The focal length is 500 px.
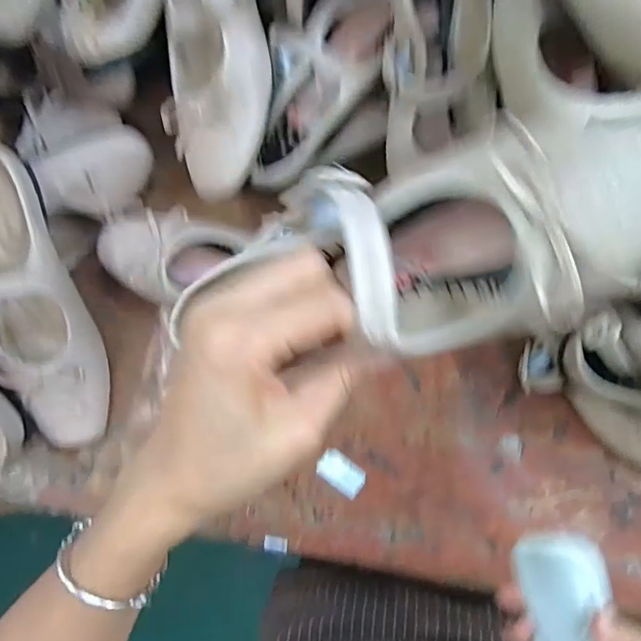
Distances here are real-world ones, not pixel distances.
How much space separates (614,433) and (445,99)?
301 mm

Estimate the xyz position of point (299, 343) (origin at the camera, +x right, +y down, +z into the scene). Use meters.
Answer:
(-0.006, 0.010, 0.192)

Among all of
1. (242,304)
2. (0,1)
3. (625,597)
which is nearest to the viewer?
(242,304)

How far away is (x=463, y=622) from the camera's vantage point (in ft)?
1.412

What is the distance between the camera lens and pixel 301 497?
0.417 meters

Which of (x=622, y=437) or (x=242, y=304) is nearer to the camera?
(x=242, y=304)

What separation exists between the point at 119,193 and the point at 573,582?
0.471 m

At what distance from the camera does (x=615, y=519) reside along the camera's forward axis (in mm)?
372

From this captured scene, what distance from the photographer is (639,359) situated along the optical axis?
332 mm

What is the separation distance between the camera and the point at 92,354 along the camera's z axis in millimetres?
445

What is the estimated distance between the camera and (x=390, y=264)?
0.197 meters

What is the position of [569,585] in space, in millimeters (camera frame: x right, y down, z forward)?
(158, 169, 285)

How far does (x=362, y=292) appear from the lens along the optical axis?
194mm

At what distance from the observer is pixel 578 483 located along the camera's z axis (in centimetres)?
38.7

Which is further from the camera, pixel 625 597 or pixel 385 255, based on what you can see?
pixel 625 597

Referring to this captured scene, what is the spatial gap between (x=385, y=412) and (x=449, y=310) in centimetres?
20.3

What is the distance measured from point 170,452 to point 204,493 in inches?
0.83

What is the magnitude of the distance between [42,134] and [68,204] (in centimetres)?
8.8

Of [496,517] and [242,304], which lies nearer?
[242,304]

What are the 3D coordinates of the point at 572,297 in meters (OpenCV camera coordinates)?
(0.098, -0.008, 0.185)

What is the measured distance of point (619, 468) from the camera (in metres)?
0.383

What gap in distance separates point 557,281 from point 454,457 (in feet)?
0.845

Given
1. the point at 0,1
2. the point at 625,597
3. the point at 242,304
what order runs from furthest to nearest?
1. the point at 0,1
2. the point at 625,597
3. the point at 242,304
